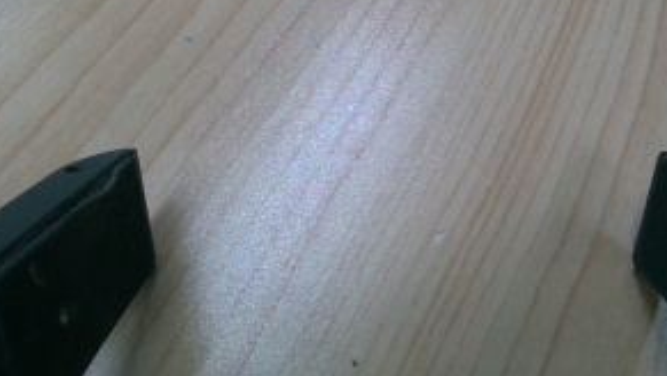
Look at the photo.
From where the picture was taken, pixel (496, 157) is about 10 cm away.
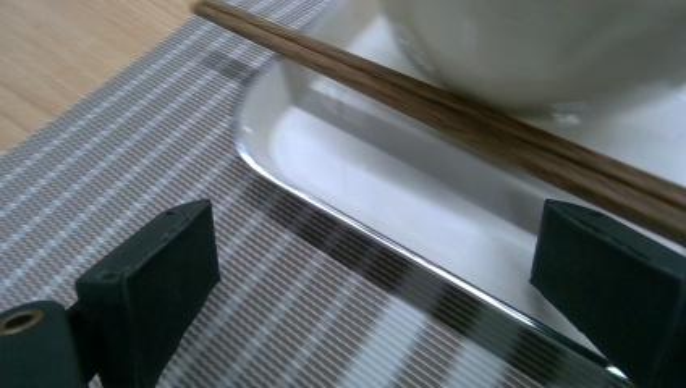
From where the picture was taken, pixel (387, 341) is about 10 cm away.
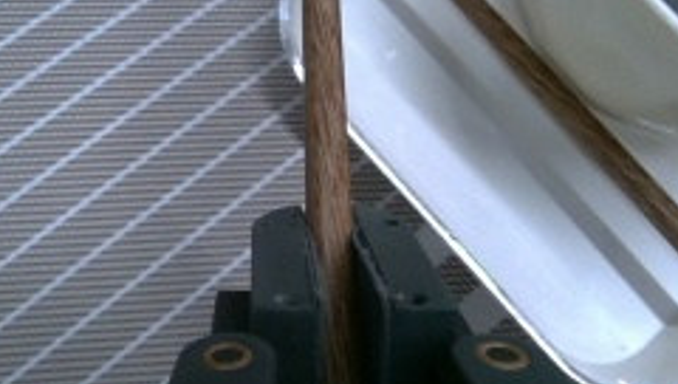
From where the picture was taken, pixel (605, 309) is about 18 cm away.
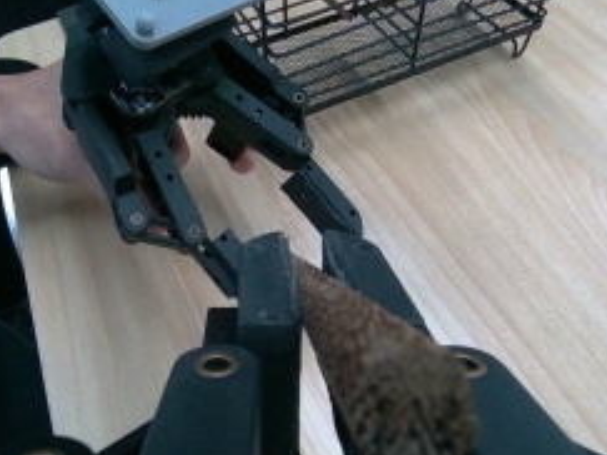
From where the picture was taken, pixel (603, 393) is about 26 cm away.
